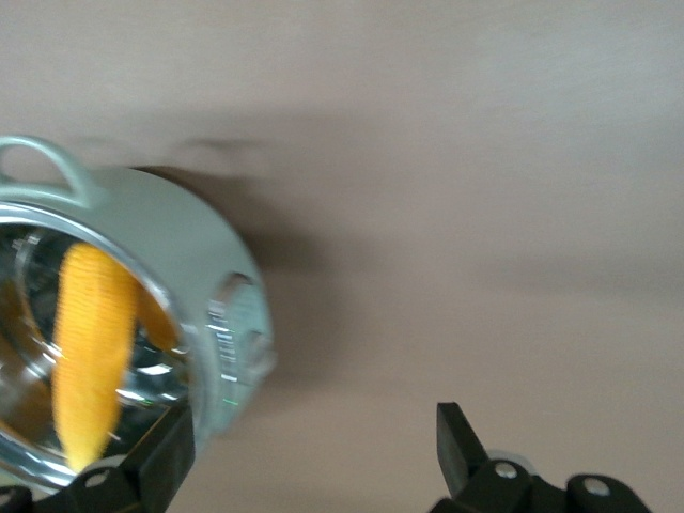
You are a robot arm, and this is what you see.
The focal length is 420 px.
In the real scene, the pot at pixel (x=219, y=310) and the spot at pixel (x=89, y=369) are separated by 12.0 cm, point to point.
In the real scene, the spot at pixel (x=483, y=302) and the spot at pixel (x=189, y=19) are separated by 33.9 cm, point to point.
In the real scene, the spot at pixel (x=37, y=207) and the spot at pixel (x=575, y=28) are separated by 37.2 cm, point to point.
